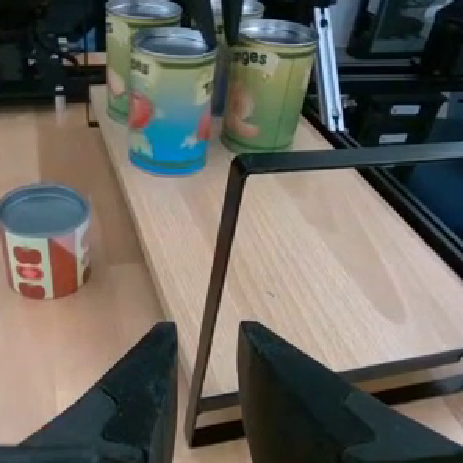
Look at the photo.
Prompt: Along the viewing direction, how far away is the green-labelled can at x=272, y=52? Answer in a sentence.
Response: The camera sees the green-labelled can at x=272, y=52 at a depth of 0.388 m.

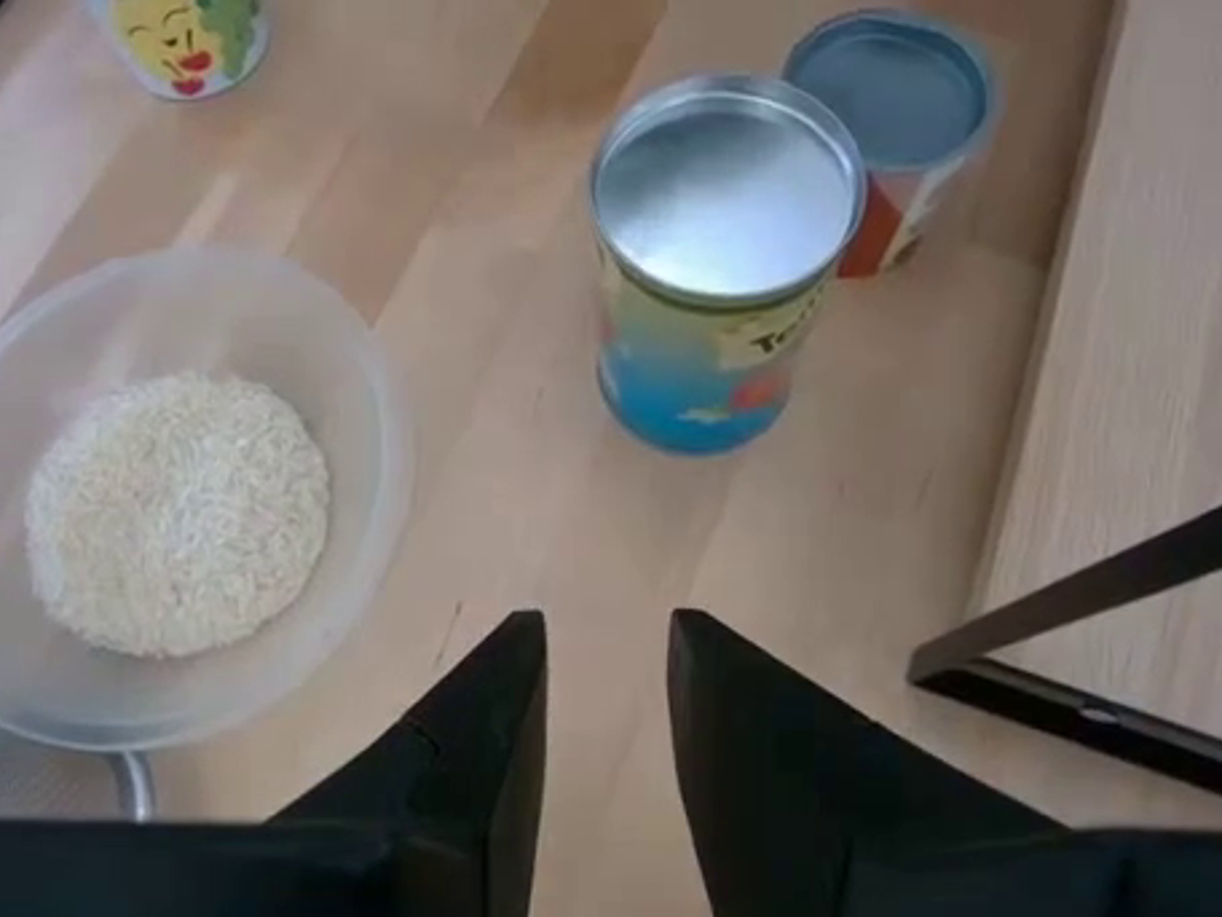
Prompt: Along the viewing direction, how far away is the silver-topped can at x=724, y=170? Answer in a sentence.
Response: The camera sees the silver-topped can at x=724, y=170 at a depth of 0.219 m.

